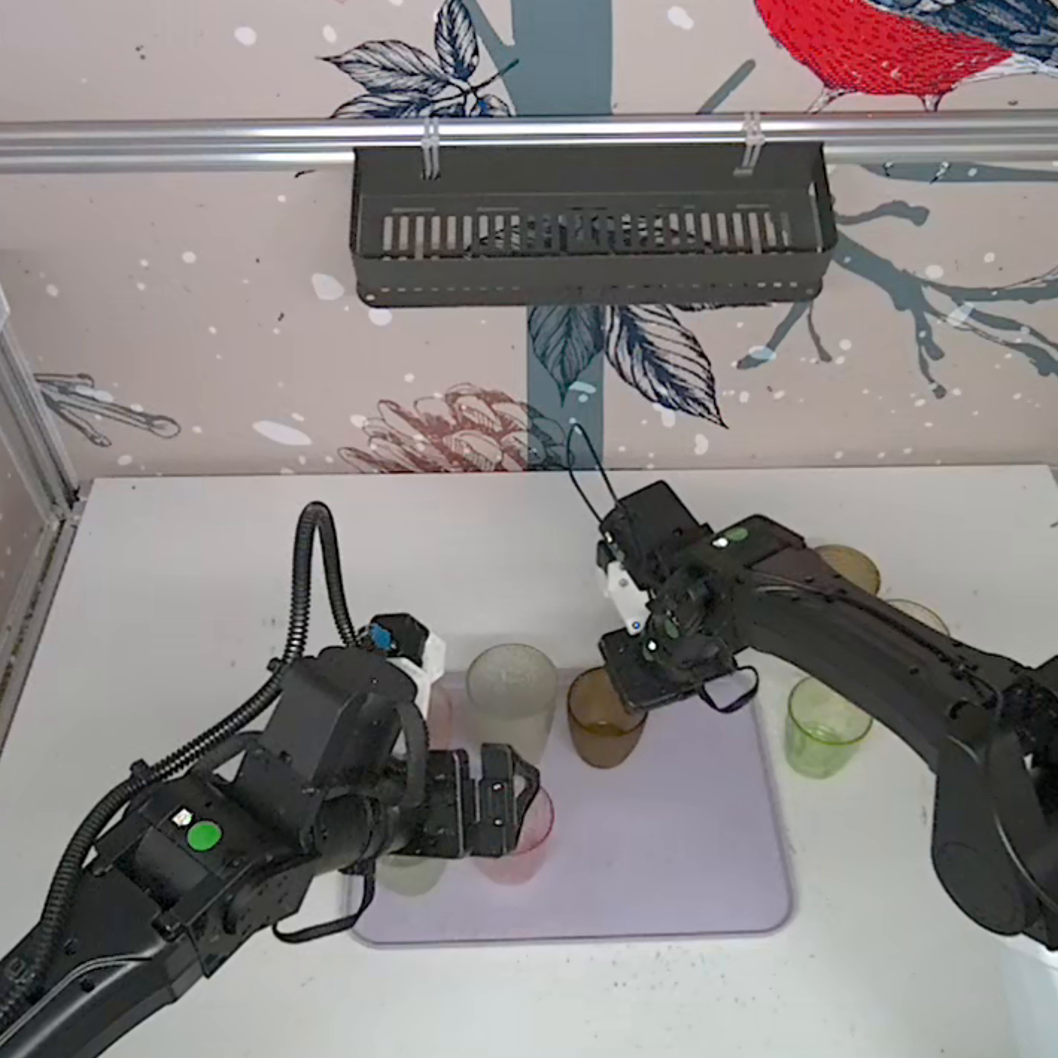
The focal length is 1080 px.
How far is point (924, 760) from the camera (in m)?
0.58
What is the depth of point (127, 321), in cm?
109.2
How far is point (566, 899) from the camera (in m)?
0.91
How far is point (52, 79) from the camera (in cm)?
91.9
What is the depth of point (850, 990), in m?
0.86
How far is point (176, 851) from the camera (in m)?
0.51
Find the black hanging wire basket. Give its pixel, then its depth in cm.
(426, 233), 94.7 cm
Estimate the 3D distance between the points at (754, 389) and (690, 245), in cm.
19.4
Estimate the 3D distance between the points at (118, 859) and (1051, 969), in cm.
48.2
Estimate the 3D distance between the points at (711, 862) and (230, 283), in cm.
72.0
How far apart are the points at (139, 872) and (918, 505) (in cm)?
97.2
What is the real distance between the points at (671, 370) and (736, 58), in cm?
32.9
